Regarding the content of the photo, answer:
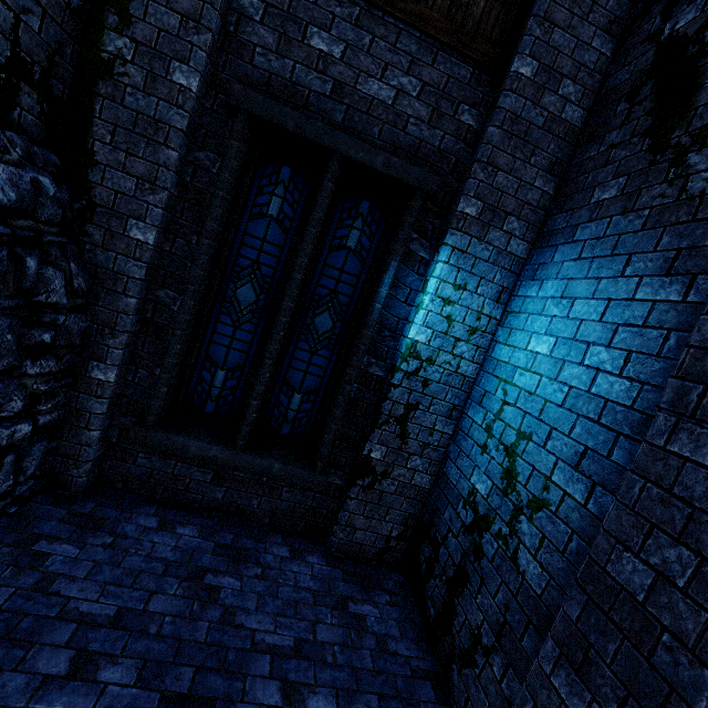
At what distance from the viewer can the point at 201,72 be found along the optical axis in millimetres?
3361

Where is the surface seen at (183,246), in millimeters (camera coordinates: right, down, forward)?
(-1840, -1161, 3811)

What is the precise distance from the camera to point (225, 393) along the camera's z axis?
451cm

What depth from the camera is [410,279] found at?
421 cm

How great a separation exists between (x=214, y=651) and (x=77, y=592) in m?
1.22

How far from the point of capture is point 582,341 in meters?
3.04

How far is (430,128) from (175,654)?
17.9 ft

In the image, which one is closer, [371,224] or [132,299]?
[132,299]

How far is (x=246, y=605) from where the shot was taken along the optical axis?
333 centimetres

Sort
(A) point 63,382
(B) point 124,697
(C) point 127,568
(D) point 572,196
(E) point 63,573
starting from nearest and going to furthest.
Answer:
(B) point 124,697, (E) point 63,573, (C) point 127,568, (A) point 63,382, (D) point 572,196

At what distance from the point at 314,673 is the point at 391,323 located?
11.1 ft

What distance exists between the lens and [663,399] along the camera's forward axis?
1996 millimetres

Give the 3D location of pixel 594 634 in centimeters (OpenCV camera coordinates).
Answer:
(131, 152, 192)

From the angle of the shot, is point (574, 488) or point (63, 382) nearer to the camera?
point (574, 488)

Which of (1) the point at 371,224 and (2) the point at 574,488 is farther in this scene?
(1) the point at 371,224

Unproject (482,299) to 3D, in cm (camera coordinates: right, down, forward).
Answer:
(148, -63, 407)

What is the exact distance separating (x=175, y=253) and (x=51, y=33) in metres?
1.91

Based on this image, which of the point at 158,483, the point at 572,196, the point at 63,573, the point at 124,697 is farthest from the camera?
the point at 158,483

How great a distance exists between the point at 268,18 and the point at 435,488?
5512 millimetres

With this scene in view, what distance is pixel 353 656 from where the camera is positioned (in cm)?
322

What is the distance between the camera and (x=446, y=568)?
379 cm

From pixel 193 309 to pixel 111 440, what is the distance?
1810 mm

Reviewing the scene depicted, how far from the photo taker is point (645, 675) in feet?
5.45
